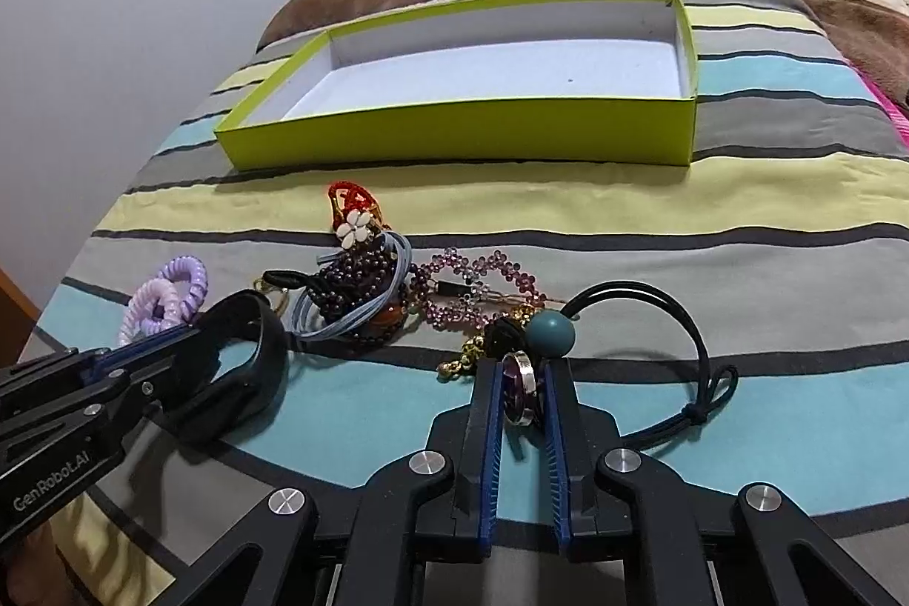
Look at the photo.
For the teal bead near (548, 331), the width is 1.3cm.
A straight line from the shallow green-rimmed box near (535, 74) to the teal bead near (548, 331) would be 18.8cm long.
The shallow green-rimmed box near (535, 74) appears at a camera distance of 25.4cm.
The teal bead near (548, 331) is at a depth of 11.6cm.
